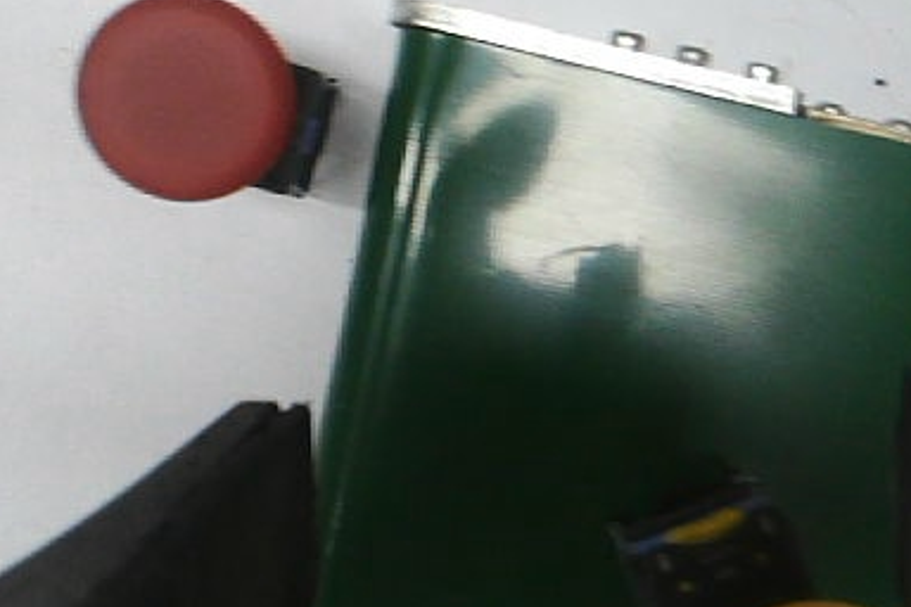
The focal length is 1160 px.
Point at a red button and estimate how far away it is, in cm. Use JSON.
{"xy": [186, 84], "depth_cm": 21.4}
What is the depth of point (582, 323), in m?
0.23
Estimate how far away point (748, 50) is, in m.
0.30
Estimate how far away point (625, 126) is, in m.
0.23
